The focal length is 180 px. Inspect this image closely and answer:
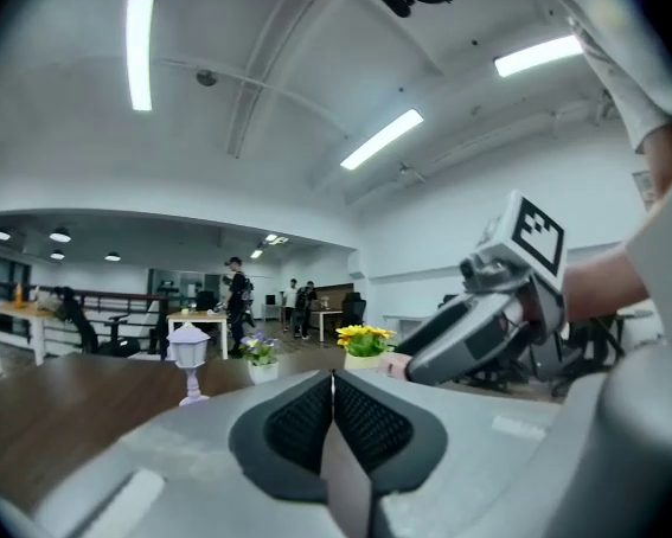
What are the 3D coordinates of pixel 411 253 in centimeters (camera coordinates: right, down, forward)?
(129.6, -27.9, 294.5)

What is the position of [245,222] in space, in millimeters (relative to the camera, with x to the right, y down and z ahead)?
(-1386, -740, 2539)

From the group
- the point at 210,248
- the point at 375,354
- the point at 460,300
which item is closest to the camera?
the point at 460,300

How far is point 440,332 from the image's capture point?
17.6cm

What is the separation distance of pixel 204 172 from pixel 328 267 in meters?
3.326

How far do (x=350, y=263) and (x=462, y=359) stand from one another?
146.94 inches

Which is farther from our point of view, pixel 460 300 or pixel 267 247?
pixel 267 247

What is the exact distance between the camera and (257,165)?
2727 millimetres

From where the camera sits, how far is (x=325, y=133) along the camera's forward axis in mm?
2286

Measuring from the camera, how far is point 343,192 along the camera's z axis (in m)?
3.661

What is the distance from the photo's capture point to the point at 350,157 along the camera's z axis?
2106mm

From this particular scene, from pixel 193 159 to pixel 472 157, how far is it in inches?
167.01

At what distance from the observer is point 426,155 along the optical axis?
235.4 centimetres

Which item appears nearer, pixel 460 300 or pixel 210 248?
pixel 460 300

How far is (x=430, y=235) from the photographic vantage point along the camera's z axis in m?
2.697

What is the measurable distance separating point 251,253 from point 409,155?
16.210 ft

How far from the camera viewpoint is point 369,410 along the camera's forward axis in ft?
0.229

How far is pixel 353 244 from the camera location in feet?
12.104

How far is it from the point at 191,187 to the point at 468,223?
4080 mm

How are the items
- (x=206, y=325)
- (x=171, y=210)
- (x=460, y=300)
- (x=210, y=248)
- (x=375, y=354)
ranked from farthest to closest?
(x=210, y=248)
(x=206, y=325)
(x=171, y=210)
(x=375, y=354)
(x=460, y=300)

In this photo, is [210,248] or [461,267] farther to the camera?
[210,248]

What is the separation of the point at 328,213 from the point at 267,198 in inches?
47.99

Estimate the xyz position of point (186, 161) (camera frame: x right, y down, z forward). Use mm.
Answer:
(-2268, -1702, 2020)
